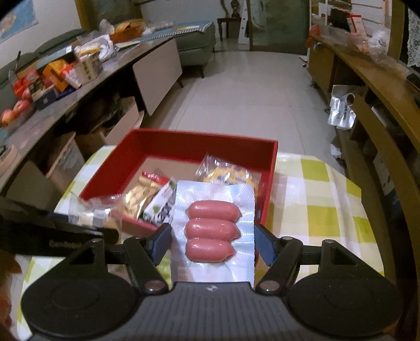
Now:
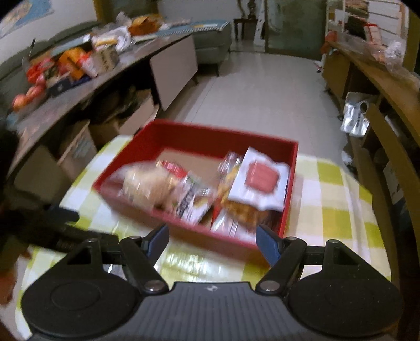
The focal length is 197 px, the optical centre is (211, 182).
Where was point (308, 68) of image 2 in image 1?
[294, 63]
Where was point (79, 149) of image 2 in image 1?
[67, 161]
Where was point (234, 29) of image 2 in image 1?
[218, 29]
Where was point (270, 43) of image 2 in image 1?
[255, 40]
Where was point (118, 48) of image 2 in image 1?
[101, 56]
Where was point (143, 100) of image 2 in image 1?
[128, 107]
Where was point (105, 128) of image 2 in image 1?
[92, 138]
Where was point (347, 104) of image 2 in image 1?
[333, 97]
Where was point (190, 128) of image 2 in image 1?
[170, 134]
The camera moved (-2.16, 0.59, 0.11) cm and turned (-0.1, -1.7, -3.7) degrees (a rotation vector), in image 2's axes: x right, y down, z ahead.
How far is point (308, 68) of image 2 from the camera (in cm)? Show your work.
In image 1: (294, 63)
Lens distortion: too large to triangulate
Depth ~ 151.6 cm
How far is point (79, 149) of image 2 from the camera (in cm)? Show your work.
In image 1: (67, 161)
Lens distortion: too large to triangulate
Depth ~ 47.9 cm
